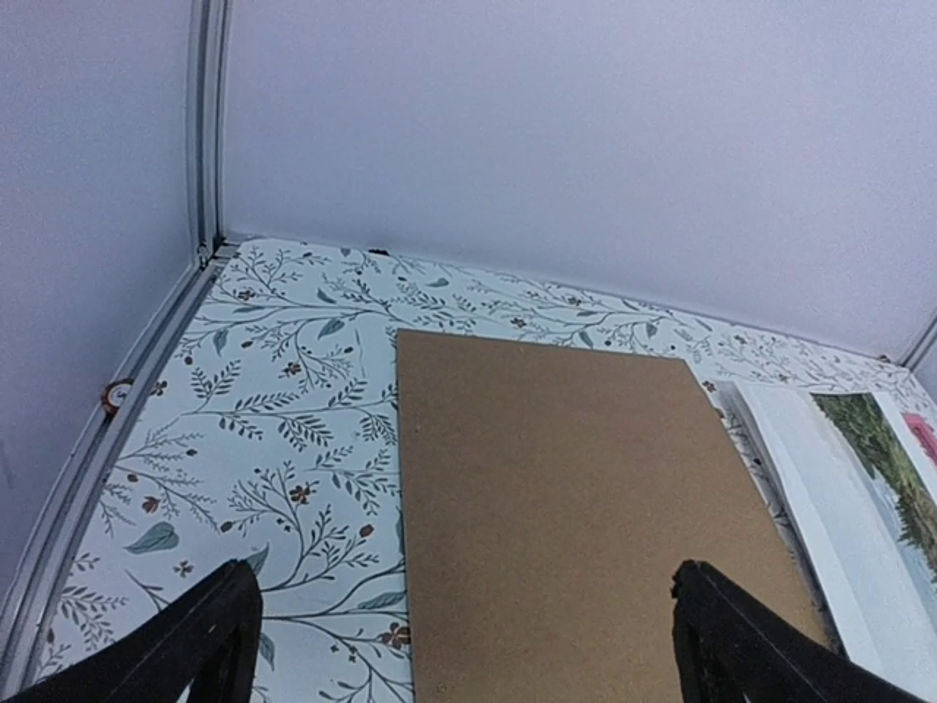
fingertips to the brown backing board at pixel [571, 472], forward component along the gripper's pointing direction only, in centimeters? -> About 21.3 centimeters.
Give me the side offset to the brown backing board, measured from the fingertips. (in centimeters) -> Right 7.7 centimeters.
